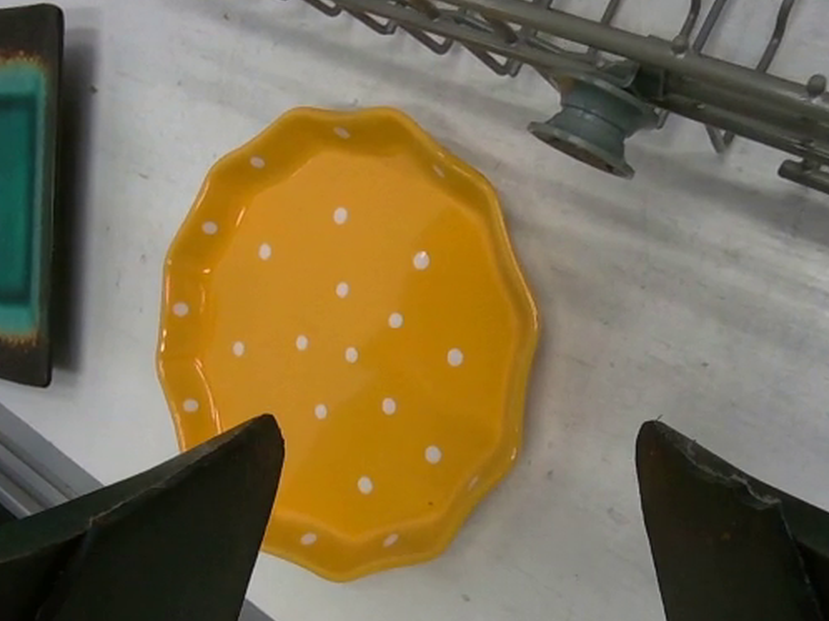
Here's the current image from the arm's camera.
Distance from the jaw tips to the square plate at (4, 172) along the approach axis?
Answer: Approximately 250 mm
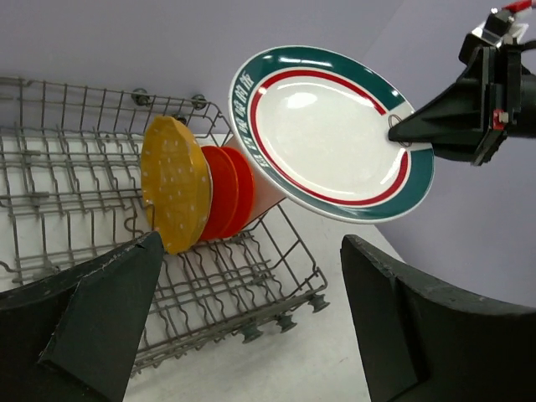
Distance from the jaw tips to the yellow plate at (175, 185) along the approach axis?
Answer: Approximately 233 mm
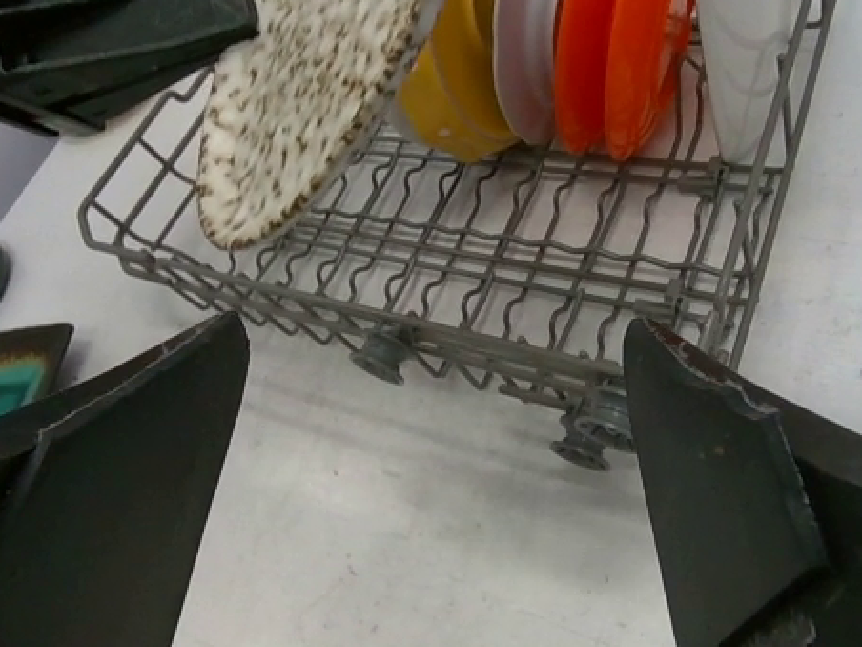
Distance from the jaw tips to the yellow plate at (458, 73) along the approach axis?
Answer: Approximately 253 mm
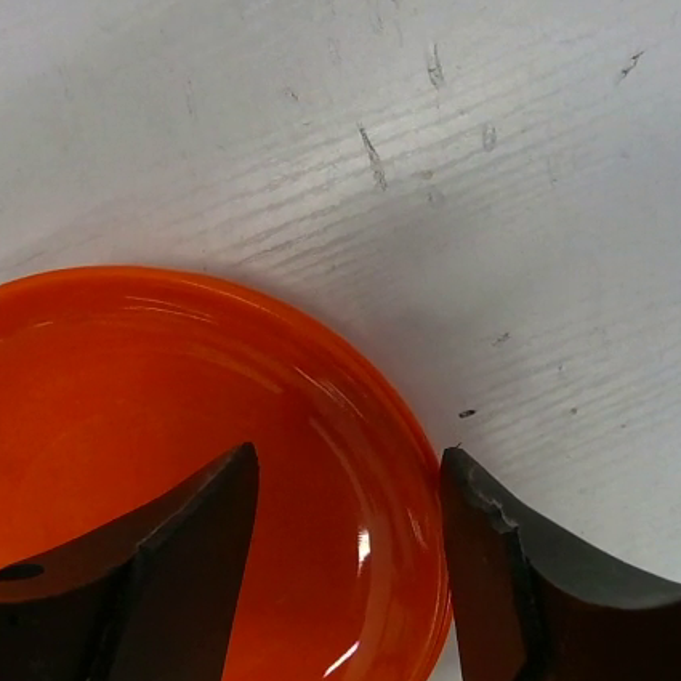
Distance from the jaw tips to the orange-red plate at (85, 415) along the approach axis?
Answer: Approximately 15 mm
